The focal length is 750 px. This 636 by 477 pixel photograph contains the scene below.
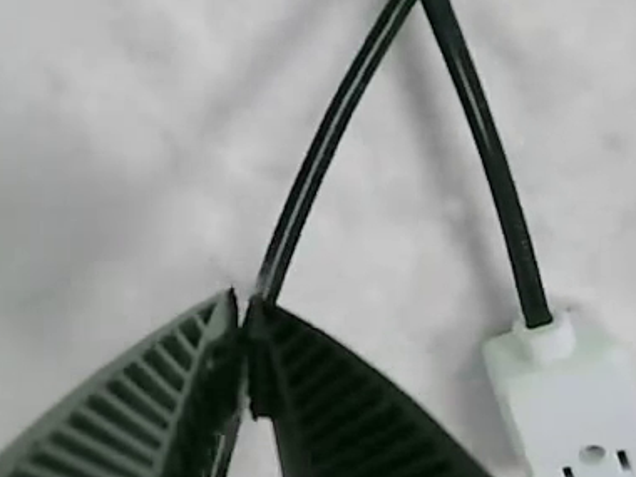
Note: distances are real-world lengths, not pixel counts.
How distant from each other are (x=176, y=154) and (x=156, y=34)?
2.5 cm

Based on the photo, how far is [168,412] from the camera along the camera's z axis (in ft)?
0.334

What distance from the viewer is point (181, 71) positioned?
139mm

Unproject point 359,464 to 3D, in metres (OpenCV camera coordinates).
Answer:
(0.005, 0.028, 0.098)

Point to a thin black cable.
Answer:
(337, 112)

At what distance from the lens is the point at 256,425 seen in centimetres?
18.6

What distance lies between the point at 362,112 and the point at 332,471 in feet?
0.238

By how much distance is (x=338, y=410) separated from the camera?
0.351 feet

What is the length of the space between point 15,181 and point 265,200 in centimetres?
5.0

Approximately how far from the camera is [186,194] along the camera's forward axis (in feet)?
0.502

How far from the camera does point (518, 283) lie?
15.7 centimetres

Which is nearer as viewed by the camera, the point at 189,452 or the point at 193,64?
the point at 189,452

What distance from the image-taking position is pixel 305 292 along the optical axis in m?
0.167

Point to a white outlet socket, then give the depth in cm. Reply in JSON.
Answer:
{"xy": [578, 422], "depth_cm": 16.4}

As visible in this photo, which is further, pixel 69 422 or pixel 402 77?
pixel 402 77

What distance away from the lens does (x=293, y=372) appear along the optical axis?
0.116 metres

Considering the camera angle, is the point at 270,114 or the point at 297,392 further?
the point at 270,114

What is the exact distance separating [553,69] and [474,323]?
0.060 m

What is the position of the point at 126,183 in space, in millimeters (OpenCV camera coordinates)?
(-39, -11, 151)
